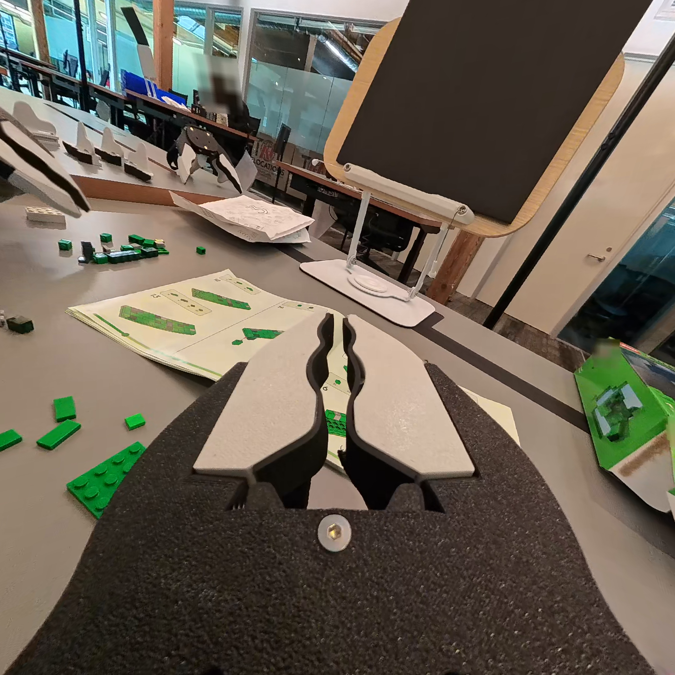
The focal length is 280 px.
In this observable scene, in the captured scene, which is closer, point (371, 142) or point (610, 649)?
point (610, 649)

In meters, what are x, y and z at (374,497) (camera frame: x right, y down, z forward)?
(0.023, 0.099, 0.174)

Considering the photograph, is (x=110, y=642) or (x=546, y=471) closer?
(x=110, y=642)

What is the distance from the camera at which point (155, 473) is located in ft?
0.20

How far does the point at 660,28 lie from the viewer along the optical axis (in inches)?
89.24

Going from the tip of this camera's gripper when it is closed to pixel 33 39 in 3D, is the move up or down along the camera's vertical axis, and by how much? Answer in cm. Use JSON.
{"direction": "up", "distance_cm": 443.7}

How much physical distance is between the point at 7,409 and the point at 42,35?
291.56 inches

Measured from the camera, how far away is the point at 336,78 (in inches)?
156.96

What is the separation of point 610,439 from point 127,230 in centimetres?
62.8

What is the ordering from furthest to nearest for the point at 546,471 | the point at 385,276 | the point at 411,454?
the point at 385,276 → the point at 546,471 → the point at 411,454

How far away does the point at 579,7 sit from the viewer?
0.33 metres

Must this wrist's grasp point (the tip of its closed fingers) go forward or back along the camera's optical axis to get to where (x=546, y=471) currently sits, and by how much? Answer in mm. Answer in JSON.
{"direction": "forward", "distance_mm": 105}

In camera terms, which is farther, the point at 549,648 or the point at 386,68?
the point at 386,68

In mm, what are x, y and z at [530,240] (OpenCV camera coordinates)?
(2139, -1074, 3142)

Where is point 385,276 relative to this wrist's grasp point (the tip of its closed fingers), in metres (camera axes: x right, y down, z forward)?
(0.104, -0.122, 0.470)

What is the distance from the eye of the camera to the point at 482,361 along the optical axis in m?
0.40

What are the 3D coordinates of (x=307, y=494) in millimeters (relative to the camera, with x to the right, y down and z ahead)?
(-18, 91, 165)

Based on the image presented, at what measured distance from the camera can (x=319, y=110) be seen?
4.26 m

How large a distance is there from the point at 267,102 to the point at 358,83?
567.5 centimetres

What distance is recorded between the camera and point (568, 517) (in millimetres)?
211

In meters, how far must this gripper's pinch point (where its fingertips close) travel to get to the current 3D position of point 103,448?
0.14

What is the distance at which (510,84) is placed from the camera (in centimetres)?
35.5

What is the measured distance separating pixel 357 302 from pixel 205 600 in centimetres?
41.1

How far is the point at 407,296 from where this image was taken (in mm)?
498

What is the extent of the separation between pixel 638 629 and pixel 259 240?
0.55 metres

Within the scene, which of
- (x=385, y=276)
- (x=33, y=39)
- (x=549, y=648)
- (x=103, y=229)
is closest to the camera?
(x=549, y=648)

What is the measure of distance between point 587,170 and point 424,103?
1.14 metres
